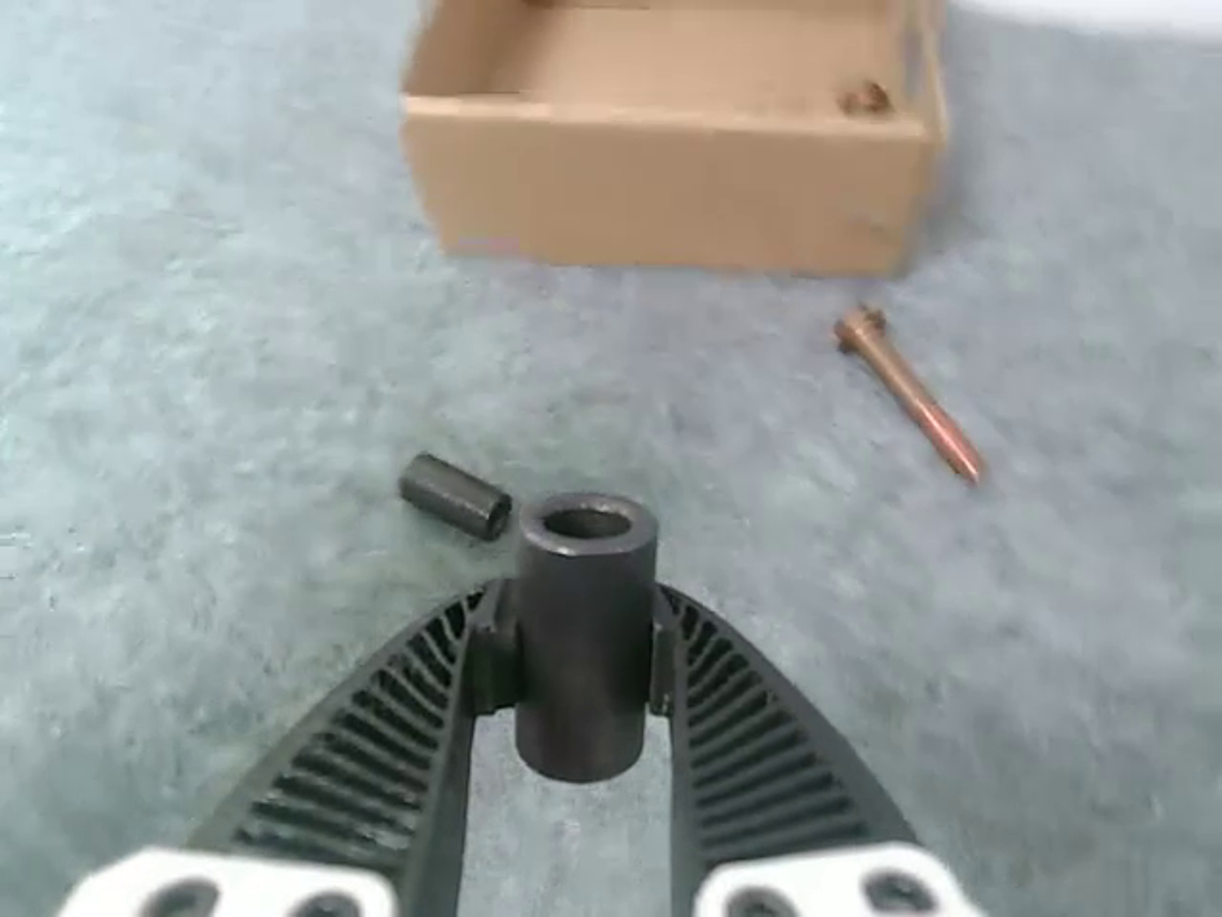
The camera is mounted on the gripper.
> Quick check: is the short dark metal sleeve at 583,587 less than 3.4 cm wide? Format: JSON
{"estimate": true}
> Which vertical direction in the frame gets the short dark metal sleeve at 583,587 over to the cardboard box at 583,132? Format: JSON
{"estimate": "up"}
> Would getting the cardboard box at 583,132 to the short dark metal sleeve at 583,587 involve moving it closer to the camera or farther from the camera? Format: JSON
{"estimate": "closer"}
